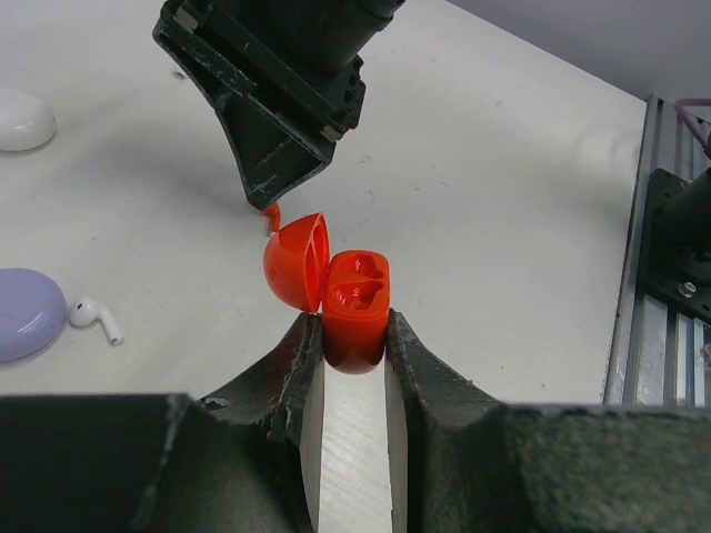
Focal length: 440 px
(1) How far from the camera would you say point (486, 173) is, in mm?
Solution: 402 mm.
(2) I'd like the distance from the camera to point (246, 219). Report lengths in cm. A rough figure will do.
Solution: 30 cm.
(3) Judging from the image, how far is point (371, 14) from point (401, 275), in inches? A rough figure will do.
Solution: 7 in.
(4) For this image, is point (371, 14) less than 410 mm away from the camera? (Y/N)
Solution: Y.
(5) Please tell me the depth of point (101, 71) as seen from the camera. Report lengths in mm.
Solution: 354 mm.
